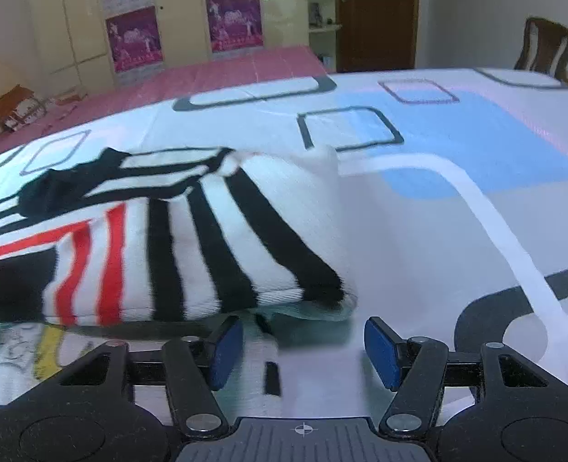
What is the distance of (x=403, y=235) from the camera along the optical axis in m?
0.219

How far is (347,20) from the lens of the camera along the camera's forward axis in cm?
250.2

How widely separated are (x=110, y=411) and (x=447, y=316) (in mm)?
168

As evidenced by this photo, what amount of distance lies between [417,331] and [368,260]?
57mm

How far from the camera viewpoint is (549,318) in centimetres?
15.3

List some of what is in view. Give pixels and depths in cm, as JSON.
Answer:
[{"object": "cream wardrobe", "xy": [66, 17], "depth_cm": 168.7}, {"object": "wooden chair", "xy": [546, 47], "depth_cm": 133.6}, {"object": "pink bedspread", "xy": [222, 76], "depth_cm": 141.4}, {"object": "pale bedsheet", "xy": [464, 209], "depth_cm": 23.5}]

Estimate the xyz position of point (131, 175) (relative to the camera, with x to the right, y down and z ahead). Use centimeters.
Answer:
(-15.3, -5.6, 31.5)

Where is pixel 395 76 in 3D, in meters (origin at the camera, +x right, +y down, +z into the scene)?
(0.186, -0.264, 0.516)

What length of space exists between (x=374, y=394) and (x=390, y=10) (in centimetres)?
325.0

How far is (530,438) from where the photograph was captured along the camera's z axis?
0.133 ft

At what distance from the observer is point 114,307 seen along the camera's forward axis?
6.60 inches

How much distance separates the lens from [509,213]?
226 millimetres

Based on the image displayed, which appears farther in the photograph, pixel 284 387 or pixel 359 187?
pixel 359 187

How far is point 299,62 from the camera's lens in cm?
147.5

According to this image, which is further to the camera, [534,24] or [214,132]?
[534,24]

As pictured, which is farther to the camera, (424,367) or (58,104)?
(58,104)

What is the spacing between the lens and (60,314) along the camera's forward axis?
0.176 meters

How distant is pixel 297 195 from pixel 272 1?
2398mm
